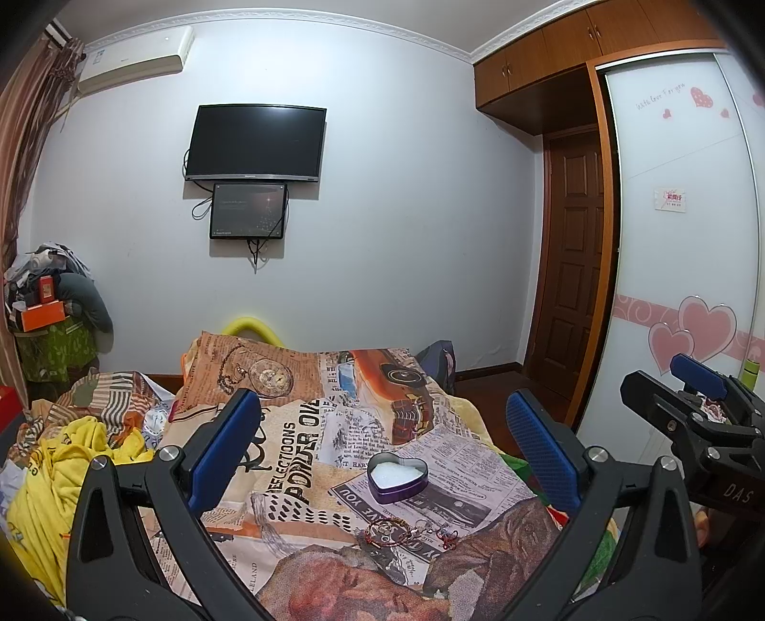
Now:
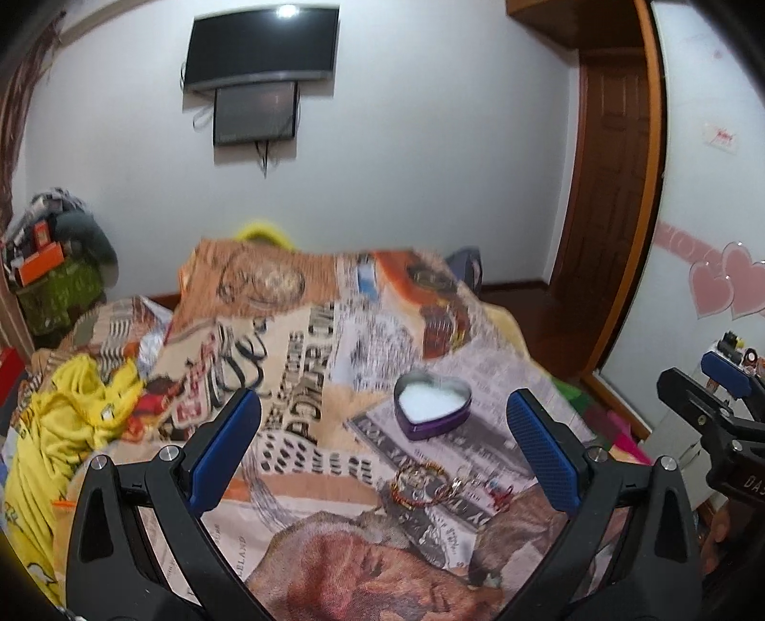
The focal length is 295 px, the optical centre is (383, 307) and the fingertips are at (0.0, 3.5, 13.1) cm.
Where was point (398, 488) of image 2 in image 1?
[370, 534]
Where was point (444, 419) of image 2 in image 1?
[407, 486]
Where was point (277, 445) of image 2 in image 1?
[279, 503]
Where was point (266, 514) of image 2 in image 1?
[273, 546]
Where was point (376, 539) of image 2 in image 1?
[353, 564]
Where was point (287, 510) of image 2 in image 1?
[289, 544]
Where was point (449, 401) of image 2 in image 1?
[411, 475]
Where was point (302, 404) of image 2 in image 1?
[297, 475]
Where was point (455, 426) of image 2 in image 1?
[415, 493]
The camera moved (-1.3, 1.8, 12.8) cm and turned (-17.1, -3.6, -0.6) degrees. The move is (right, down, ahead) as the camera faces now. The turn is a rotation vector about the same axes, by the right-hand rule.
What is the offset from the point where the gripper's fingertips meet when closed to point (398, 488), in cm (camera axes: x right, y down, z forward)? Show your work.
Same point in image 1: (370, 534)
Lens distortion: too large to triangulate
Depth by eye ≈ 25.8 cm
Right of the camera ≈ 1.6 cm
Down from the camera ≈ 18.4 cm
From the fingertips = (right, down, depth) − fingertips = (1.6, 18.4, 25.8) − (0.0, 3.5, 13.1) = (1.6, 14.9, 12.7) cm
Would closing now pinch that exact spot? no
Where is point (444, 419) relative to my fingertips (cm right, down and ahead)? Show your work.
Same point in image 1: (407, 486)
Lens distortion: too large to triangulate
Depth by eye ≈ 32.1 cm
Right of the camera ≈ 7.2 cm
Down from the camera ≈ 13.1 cm
From the fingertips = (right, down, depth) − fingertips = (7.2, 13.1, 32.1) − (0.0, 3.5, 13.1) = (7.2, 9.6, 19.0) cm
Would closing now pinch that exact spot? no
